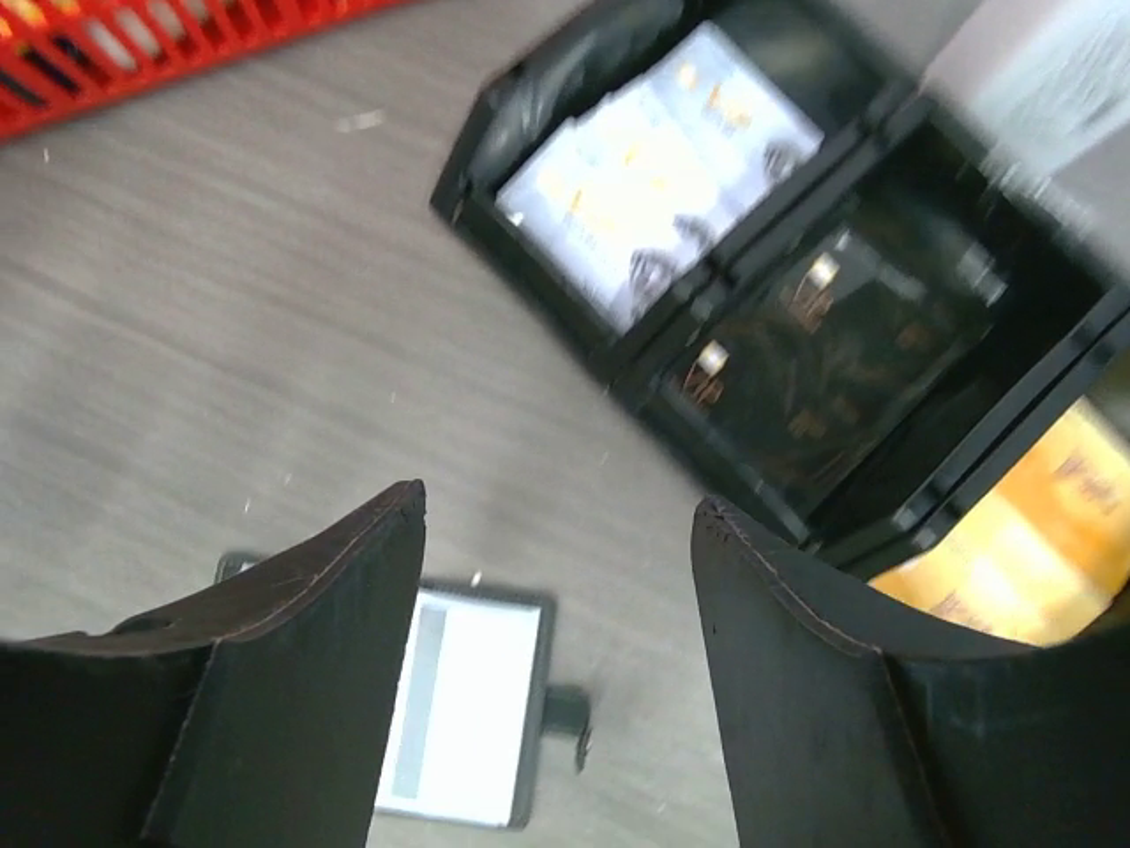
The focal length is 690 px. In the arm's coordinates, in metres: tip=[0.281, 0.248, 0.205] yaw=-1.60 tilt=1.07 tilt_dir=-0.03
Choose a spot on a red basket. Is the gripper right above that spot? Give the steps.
Red basket: at (73, 53)
Spot straight below the gripper: (555, 535)
Gap right in the image ≈ -0.221 m
Gap up in the image ≈ 0.210 m
Image right, in the arm's axes = (cos(yaw), sin(yaw)) = (cos(-1.60), sin(-1.60)) = (-0.029, -1.000)
Image up, in the arm's axes = (-sin(yaw), cos(yaw)) = (1.000, -0.029)
Move = gap right * image right + gap up * image up = -0.221 * (-0.029, -1.000) + 0.210 * (1.000, -0.029) = (0.216, 0.215) m
Target = tip + move = (0.281, 0.248) + (0.216, 0.215) = (0.497, 0.463) m
Distance to move = sqrt(0.216^2 + 0.215^2) = 0.305 m
Lined up (within 0.02 m)? 0.305 >= 0.02, so no
